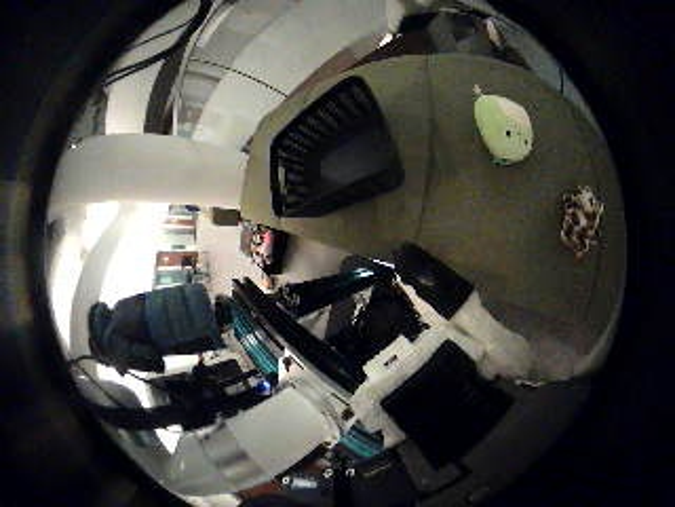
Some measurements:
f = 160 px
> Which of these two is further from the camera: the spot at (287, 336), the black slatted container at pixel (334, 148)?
black slatted container at pixel (334, 148)
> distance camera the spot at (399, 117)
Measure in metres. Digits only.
0.343
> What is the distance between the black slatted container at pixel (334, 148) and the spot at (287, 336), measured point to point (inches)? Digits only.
21.4
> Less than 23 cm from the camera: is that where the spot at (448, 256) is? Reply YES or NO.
NO.
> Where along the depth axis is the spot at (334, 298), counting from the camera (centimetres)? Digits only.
34.0
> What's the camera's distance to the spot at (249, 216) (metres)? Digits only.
0.906
